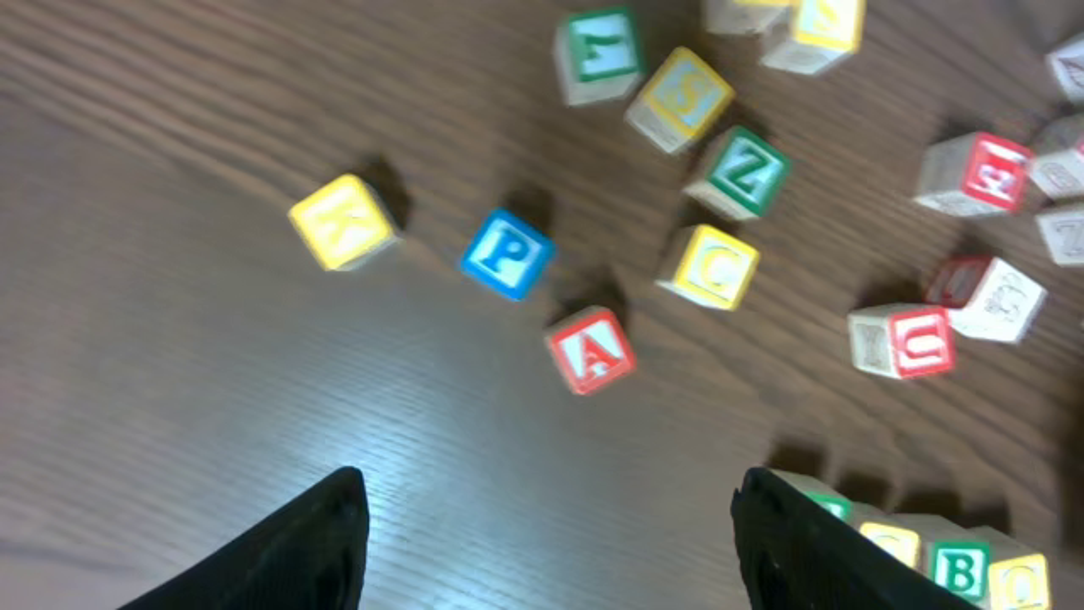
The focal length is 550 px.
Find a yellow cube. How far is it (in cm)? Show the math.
Location: (341, 221)
Edges: (309, 246), (379, 201)
Span in the image = √((379 - 309)² + (246 - 201)²) = 83 px
Actual span ≈ 3.4 cm
Depth = focal length · actual span / span in the image = 550 · 3.4 / 83 = 22.5 cm
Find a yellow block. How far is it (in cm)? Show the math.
Location: (1018, 575)
Edges: (989, 582), (1047, 582)
Span in the image = 1047 - 989 = 58 px
Actual span ≈ 2.9 cm
Depth = focal length · actual span / span in the image = 550 · 2.9 / 58 = 27.5 cm
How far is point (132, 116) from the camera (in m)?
0.25
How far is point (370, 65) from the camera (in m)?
0.26
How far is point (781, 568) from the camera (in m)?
0.08
